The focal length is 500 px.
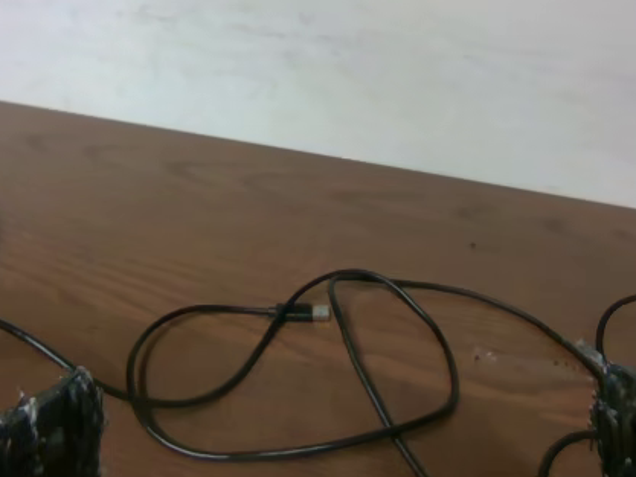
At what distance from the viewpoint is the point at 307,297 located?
0.385 metres

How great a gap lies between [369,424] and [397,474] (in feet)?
0.112

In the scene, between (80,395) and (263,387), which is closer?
(80,395)

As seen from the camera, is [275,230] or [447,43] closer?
[275,230]

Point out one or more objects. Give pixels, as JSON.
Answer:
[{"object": "black cable", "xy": [266, 313]}]

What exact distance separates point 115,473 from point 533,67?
51.9 cm

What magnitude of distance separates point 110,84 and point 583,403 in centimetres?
64.8

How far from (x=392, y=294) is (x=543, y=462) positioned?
16.2 centimetres

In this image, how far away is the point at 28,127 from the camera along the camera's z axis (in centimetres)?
64.6

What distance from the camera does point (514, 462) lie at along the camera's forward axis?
10.67 inches

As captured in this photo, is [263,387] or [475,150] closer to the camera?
[263,387]

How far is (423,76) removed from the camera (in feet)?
1.808

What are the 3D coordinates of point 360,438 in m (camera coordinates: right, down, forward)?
(0.024, 0.112, 0.278)

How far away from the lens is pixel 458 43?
52.5 centimetres

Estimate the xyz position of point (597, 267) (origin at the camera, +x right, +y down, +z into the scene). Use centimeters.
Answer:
(25.9, 2.7, 44.6)

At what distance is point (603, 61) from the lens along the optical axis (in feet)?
1.624

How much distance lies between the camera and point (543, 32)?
49.8 cm

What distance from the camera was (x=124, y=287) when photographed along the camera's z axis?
1.256 feet
